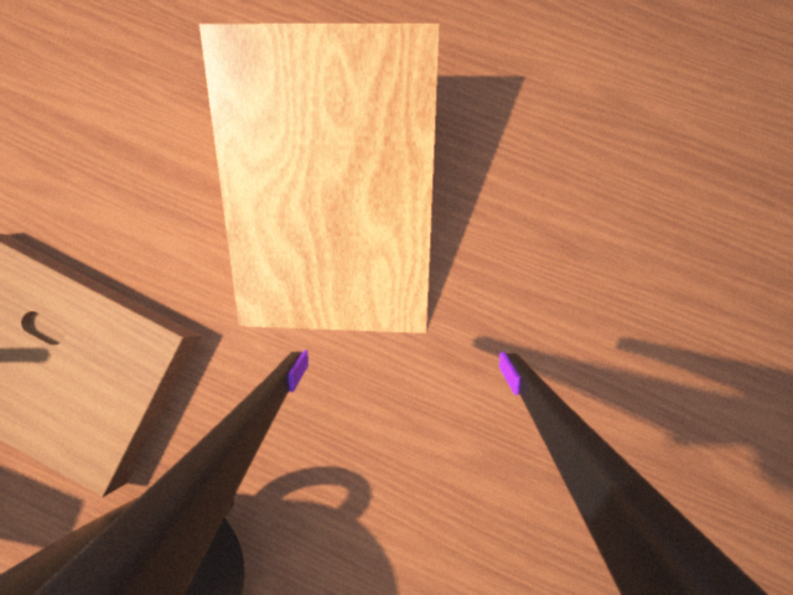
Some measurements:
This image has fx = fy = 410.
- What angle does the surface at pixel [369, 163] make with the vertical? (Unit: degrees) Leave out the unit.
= 67
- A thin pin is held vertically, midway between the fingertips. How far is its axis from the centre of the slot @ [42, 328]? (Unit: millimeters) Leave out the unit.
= 202
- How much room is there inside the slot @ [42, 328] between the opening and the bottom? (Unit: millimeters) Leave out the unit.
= 5
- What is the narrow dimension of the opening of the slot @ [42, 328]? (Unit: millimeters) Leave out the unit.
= 12
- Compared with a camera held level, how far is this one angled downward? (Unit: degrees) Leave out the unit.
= 86
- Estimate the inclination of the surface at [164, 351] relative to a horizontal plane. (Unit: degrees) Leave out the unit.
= 0
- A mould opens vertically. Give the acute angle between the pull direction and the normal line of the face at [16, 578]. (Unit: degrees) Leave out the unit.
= 89
